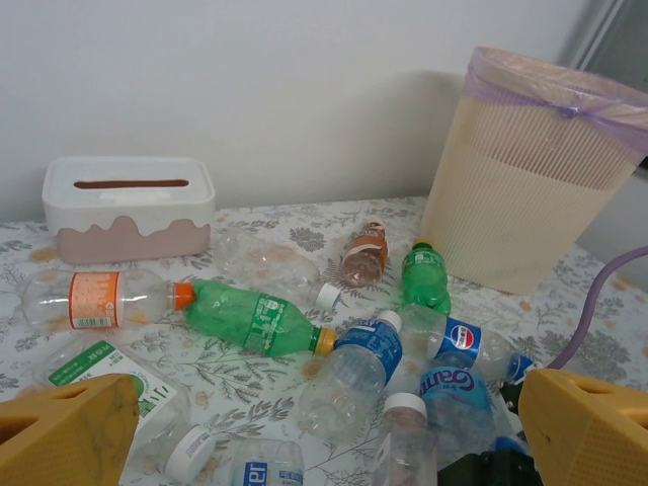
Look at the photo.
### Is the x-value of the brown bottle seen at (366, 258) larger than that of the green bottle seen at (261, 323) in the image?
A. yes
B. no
A.

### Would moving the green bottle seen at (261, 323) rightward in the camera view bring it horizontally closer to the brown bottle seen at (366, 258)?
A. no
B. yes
B.

